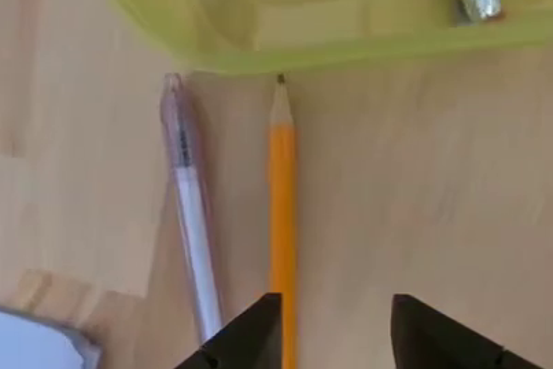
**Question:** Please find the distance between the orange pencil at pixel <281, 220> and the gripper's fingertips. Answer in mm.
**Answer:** about 32 millimetres

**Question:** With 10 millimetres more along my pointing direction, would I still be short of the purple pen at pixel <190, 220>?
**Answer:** yes

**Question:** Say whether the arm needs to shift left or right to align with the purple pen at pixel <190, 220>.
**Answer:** left

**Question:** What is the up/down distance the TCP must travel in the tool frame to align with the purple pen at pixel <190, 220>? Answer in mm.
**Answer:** up 14 millimetres

